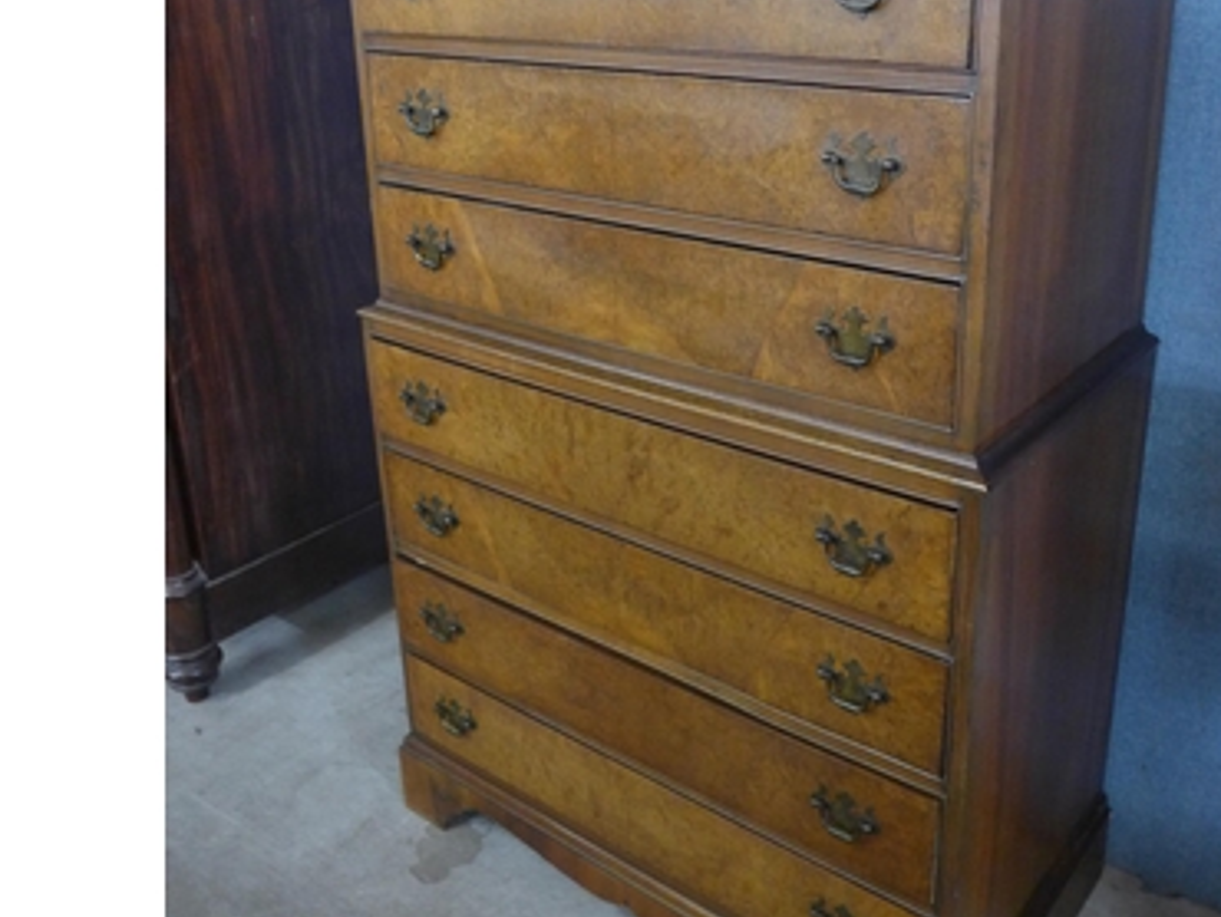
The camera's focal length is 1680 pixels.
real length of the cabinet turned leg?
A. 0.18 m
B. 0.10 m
A.
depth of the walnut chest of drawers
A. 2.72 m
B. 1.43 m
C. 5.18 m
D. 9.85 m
B.
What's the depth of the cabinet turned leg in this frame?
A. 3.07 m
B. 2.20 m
B.
